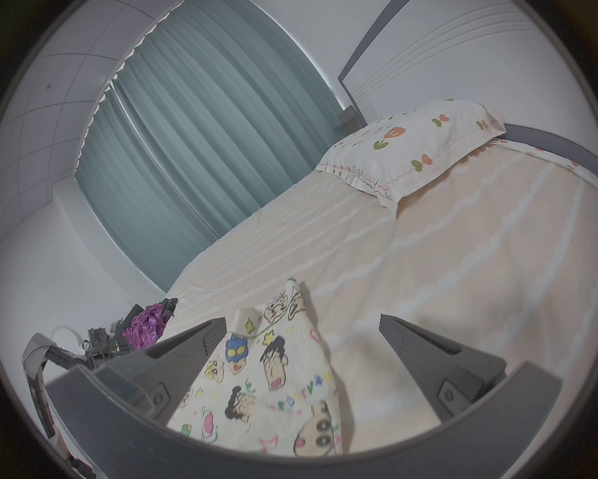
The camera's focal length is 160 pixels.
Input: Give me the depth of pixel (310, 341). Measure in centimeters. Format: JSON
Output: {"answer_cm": 17.0}
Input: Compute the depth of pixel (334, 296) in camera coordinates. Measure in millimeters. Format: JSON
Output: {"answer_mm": 203}
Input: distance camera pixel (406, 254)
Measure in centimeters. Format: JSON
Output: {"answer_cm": 17.8}
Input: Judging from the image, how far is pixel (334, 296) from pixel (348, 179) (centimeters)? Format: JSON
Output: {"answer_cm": 37.1}
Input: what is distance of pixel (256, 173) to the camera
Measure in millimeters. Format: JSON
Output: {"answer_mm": 1340}
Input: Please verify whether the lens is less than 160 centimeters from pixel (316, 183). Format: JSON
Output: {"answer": true}
